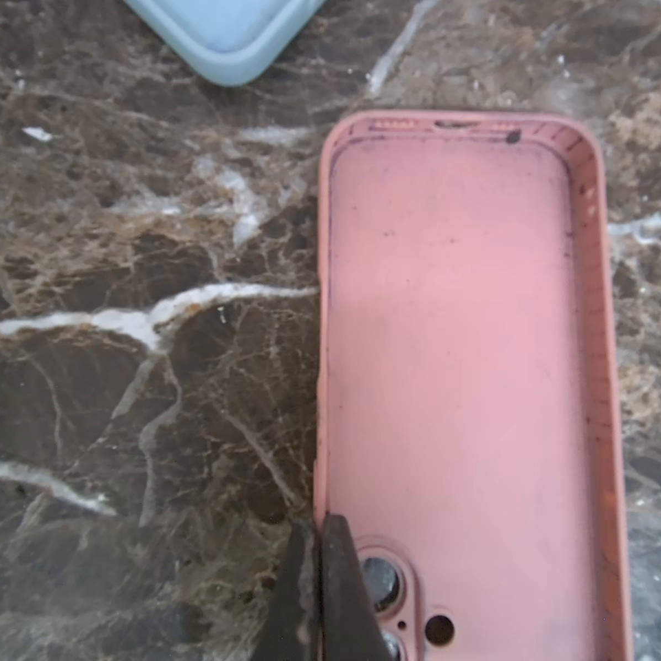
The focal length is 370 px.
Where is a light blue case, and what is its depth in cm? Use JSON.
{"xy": [228, 37], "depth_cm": 10.1}
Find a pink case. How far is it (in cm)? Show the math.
Pixel: (471, 462)
Endpoints: (318, 396), (616, 379)
Apparent span = √((616 - 318)² + (396 - 379)²) = 298 px
True span ≈ 8.1 cm
Depth = focal length · true span / apparent span = 370 · 8.1 / 298 = 10.1 cm
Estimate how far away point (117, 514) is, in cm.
10.0
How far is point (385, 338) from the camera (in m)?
0.103
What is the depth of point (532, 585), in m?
0.101
